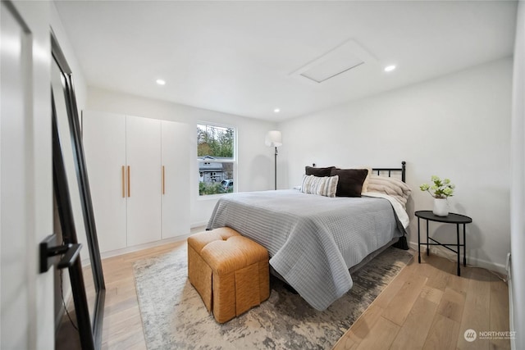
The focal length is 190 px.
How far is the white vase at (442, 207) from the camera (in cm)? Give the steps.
Opposite edges: (440, 198), (440, 216)
Real span ~ 20.9 cm
Span in the image = 216 - 198 = 18 px
Distance = focal length * real span / span in the image = 190 * 20.9 / 18 = 220.6 cm
